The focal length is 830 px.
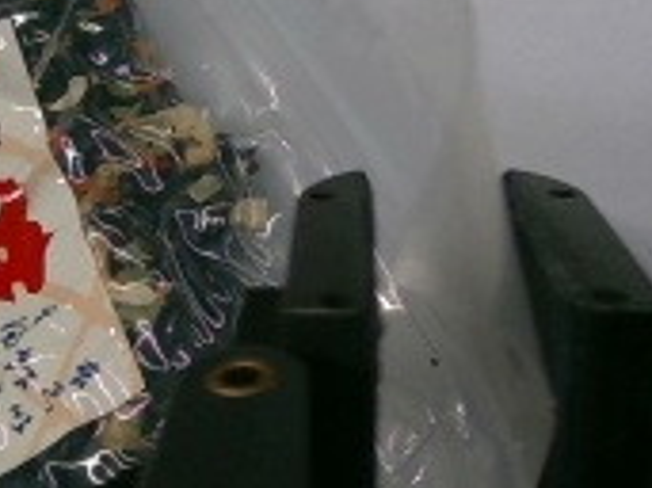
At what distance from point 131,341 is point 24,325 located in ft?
0.098

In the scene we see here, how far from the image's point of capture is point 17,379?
101 mm

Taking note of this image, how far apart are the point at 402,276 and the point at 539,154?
0.042 metres

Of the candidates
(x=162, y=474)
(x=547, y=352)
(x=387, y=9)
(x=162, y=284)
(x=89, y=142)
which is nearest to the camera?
(x=162, y=474)

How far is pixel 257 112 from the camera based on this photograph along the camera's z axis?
149 mm

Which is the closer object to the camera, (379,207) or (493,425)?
(493,425)

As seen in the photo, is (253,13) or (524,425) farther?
(253,13)

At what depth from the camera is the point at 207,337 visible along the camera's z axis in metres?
0.101

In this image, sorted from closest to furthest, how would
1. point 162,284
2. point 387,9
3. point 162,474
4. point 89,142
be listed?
point 162,474
point 162,284
point 89,142
point 387,9

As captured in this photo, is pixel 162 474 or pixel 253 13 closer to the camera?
pixel 162 474

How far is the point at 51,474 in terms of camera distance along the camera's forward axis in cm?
9.5

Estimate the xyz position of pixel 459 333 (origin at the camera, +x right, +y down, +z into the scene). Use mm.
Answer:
(15, 10, 95)

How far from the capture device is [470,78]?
5.62 inches

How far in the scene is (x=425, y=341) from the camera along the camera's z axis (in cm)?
9.7

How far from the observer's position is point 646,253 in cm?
11.5

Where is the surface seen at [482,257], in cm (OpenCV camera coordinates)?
(1.8, 0.1, 9.4)

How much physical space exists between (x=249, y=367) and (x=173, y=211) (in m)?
0.053

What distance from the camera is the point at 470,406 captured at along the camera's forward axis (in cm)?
9.3

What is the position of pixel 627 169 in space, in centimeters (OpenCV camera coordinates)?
(4.5, -1.1, 12.2)

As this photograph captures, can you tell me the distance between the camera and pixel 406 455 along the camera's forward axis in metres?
0.095

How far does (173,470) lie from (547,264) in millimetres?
40

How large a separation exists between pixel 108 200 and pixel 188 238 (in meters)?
0.014

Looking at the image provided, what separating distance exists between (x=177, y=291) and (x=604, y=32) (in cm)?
8.4
